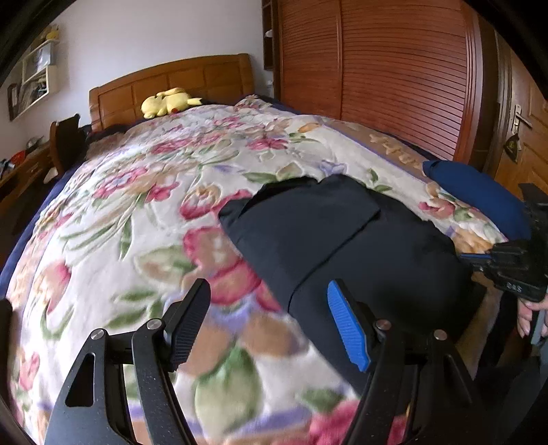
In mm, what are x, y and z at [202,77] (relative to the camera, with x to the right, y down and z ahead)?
(-543, -1260, 1346)

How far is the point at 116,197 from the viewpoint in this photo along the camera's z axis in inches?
18.13

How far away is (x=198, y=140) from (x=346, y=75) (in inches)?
30.85

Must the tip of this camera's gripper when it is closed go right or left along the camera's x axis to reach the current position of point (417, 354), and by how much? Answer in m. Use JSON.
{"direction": "right", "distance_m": 0.058}

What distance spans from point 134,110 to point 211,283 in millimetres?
1718

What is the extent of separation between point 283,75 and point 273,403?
5.669 ft

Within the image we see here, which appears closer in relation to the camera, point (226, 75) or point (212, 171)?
point (212, 171)

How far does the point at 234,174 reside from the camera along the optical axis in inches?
19.69

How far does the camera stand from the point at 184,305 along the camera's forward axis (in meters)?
0.085

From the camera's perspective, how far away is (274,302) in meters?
0.237

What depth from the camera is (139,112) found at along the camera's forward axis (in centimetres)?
125.6

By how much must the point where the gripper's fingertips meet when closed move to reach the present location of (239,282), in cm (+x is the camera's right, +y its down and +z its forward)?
(-3.6, 3.1, 13.1)

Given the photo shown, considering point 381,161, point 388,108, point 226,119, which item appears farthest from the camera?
point 226,119

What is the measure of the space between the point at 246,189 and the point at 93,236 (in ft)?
1.179

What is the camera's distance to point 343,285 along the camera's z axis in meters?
0.103

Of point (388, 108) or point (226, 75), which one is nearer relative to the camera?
point (388, 108)

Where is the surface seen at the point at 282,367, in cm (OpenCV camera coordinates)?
(1.4, 13.1, 17.2)

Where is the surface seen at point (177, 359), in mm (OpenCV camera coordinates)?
(-34, 49, 64)

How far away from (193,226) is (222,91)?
1631mm

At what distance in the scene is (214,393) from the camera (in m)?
0.149

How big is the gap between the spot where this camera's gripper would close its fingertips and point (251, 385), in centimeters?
11.3

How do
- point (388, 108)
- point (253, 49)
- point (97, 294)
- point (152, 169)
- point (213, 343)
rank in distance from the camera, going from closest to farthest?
point (213, 343) → point (97, 294) → point (152, 169) → point (388, 108) → point (253, 49)

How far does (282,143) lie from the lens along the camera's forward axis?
25.85 inches

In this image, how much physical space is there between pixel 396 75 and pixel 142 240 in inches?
39.03

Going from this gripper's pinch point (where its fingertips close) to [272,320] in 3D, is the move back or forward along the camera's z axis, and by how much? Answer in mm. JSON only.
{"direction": "forward", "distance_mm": 85}

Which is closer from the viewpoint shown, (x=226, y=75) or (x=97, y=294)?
(x=97, y=294)

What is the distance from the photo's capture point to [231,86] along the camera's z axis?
58.28 inches
